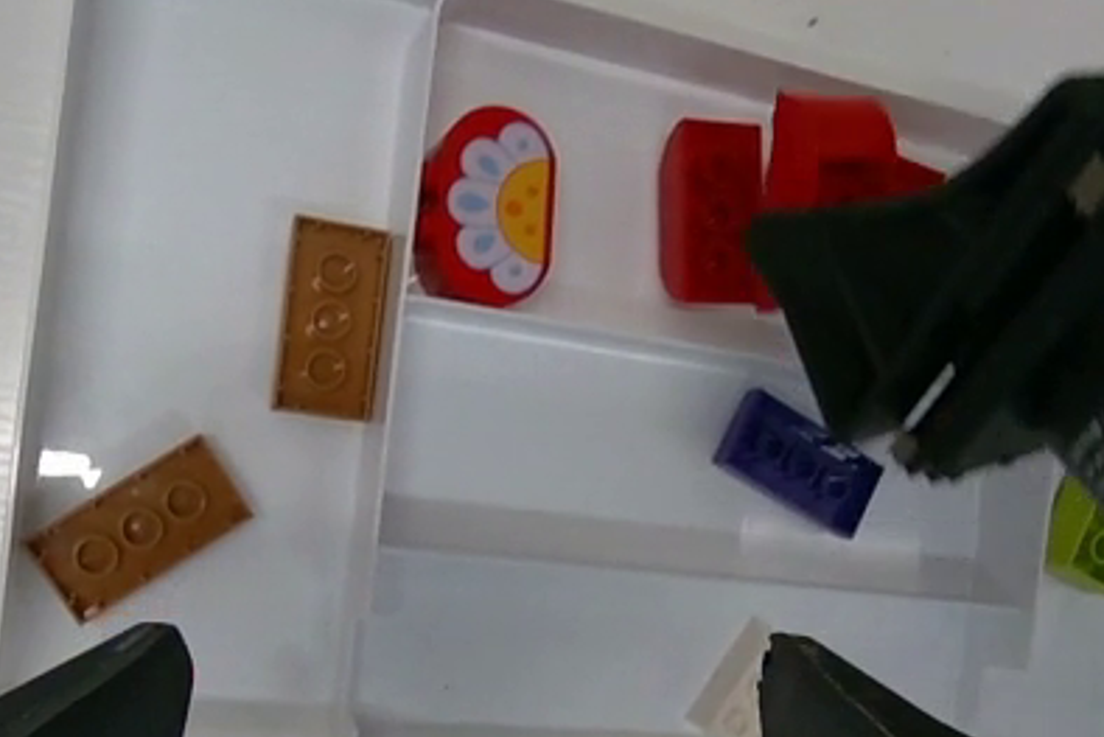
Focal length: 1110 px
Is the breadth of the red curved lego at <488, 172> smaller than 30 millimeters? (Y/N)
N
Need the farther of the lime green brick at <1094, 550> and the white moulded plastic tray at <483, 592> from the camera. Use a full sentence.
Of the lime green brick at <1094, 550> and the white moulded plastic tray at <483, 592>, the one with the larger depth is the lime green brick.
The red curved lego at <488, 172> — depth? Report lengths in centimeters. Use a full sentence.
Looking through the camera, the red curved lego at <488, 172> is about 34.9 centimeters away.
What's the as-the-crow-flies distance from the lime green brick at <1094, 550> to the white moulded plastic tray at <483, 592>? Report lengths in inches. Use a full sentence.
The actual distance between the lime green brick at <1094, 550> and the white moulded plastic tray at <483, 592> is close to 10.3 inches.
